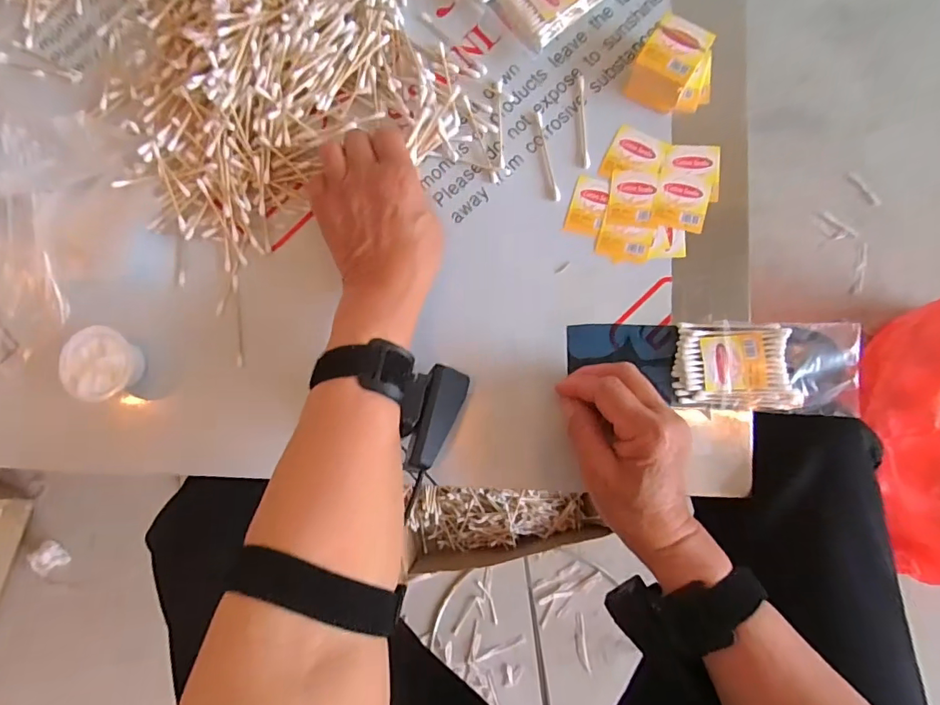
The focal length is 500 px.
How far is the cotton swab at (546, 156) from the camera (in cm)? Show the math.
Endpoints: (534, 111), (556, 202)
Actual size ≈ 7.3 cm
Apparent size = √((556 - 534)² + (202 - 111)²) = 94 px
Depth = focal length · actual size / apparent size = 500 · 7.3 / 94 = 38.8 cm
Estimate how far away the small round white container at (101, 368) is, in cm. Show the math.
Endpoints: (57, 365), (145, 365)
Actual size ≈ 6.6 cm
Apparent size = 145 - 57 = 88 px
Depth = focal length · actual size / apparent size = 500 · 6.6 / 88 = 37.5 cm
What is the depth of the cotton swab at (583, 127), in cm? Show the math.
Endpoints: (578, 73), (585, 170)
Actual size ≈ 7.5 cm
Apparent size = √((585 - 578)² + (170 - 73)²) = 97 px
Depth = focal length · actual size / apparent size = 500 · 7.5 / 97 = 38.7 cm
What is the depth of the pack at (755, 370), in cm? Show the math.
Endpoints: (673, 362), (859, 370)
Actual size ≈ 13.4 cm
Apparent size = √((859 - 673)² + (370 - 362)²) = 186 px
Depth = focal length · actual size / apparent size = 500 · 13.4 / 186 = 36.0 cm
